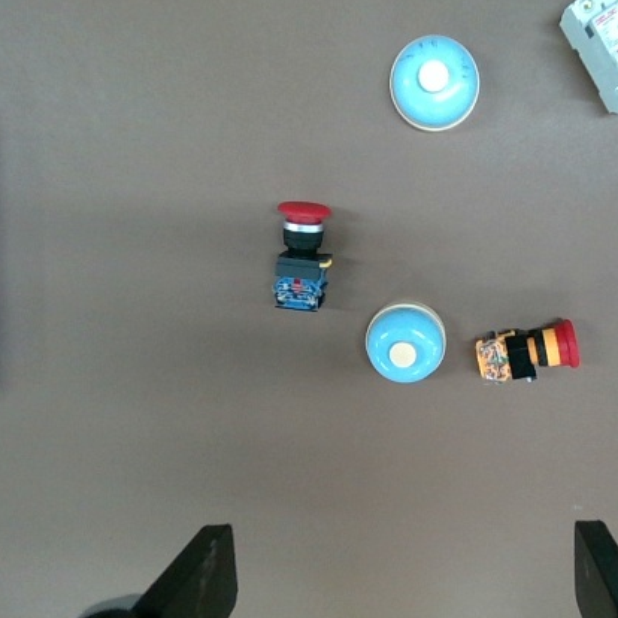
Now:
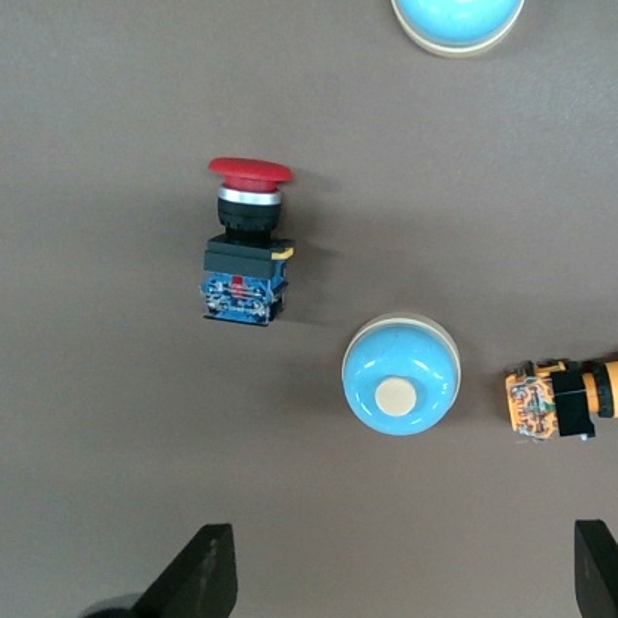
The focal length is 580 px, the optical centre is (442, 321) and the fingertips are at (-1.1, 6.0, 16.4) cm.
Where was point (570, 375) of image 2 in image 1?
[518, 338]
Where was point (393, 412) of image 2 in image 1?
[401, 366]
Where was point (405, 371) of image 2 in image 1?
[408, 338]
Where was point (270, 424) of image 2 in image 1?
[317, 380]
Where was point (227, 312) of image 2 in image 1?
[290, 303]
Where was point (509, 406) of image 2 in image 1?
[478, 360]
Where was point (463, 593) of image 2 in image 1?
[449, 496]
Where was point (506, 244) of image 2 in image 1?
[474, 252]
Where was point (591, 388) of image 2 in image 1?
[532, 346]
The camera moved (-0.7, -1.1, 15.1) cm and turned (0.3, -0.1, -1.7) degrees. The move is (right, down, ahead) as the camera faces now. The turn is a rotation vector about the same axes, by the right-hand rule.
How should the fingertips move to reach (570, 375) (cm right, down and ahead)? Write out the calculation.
In image 1: (518, 338)
Lens distortion: small
With the camera's turn undone = (518, 338) rotated by (-0.3, 0.1, 1.7) degrees = (518, 343)
Shift in x = 518 - 570 = -52 px
Pixels from centre = 518 - 442 = 76 px
Depth = (focal length × move right - pixels from centre × move ahead) / shift = (580 × (-0.7) - 76 × 15.1) / (-52) = (-406 - 1147.6) / (-52) = -1553.6 / (-52) = 29.9 cm
Right of the camera = (x - centre x) × depth / focal length = (570 - 442) × 29.9 / 580 = 6.6 cm
Down from the camera = (y - centre y) × depth / focal length = (375 - 321) × 29.9 / 580 = 2.8 cm
From the fingertips = (right, down, depth) - fingertips = (6.6, 2.8, 29.9) - (-1.1, 6.0, 16.4) = (7.7, -3.2, 13.5) cm
Is that point where the fingertips would close? no
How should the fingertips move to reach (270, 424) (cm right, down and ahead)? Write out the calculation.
In image 1: (317, 380)
Lens distortion: small
With the camera's turn undone = (317, 380) rotated by (-0.3, 0.1, 1.7) degrees = (316, 379)
Shift in x = 316 - 270 = 46 px
Pixels from centre = 316 - 442 = -126 px
Depth = (focal length × move right - pixels from centre × move ahead) / shift = (580 × (-0.7) - (-126) × 15.1) / 46 = (-406 - (-1902.6)) / 46 = 1496.6 / 46 = 32.5 cm
Right of the camera = (x - centre x) × depth / focal length = (270 - 442) × 32.5 / 580 = -9.6 cm
Down from the camera = (y - centre y) × depth / focal length = (424 - 321) × 32.5 / 580 = 5.8 cm
From the fingertips = (right, down, depth) - fingertips = (-9.6, 5.8, 32.5) - (-1.1, 6.0, 16.4) = (-8.5, -0.2, 16.1) cm
Is that point where the fingertips would close? no
